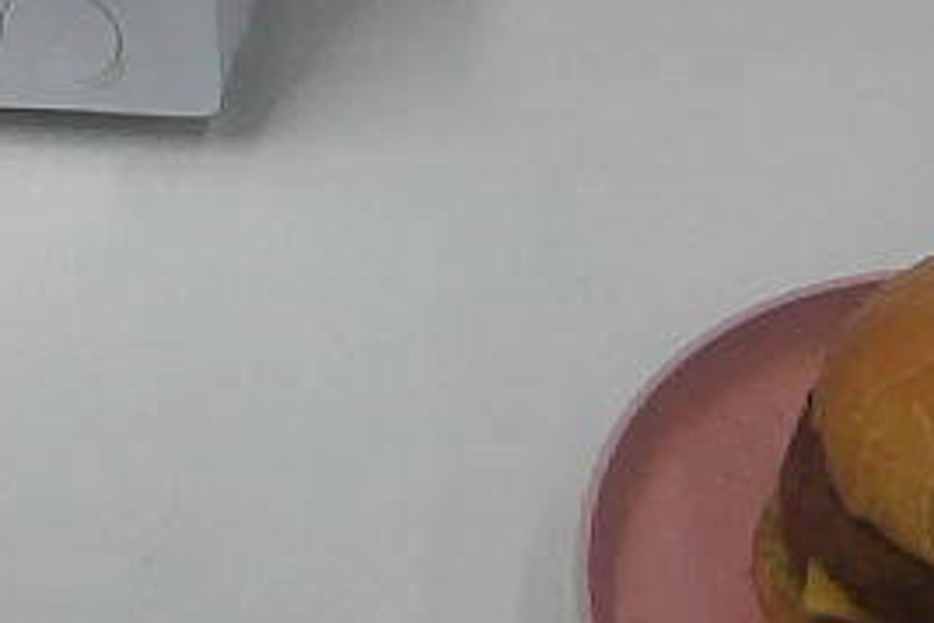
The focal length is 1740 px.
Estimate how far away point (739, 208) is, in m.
0.51
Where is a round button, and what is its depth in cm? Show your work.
Pixel: (68, 40)
Endpoints: (1, 35), (120, 35)
Size in pixels = 120 - 1 = 119 px
Actual size ~ 3.5 cm
Distance from the camera = focal length * actual size / size in pixels = 1740 * 3.5 / 119 = 51.2 cm
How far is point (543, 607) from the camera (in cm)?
41.8
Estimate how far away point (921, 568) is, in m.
0.34
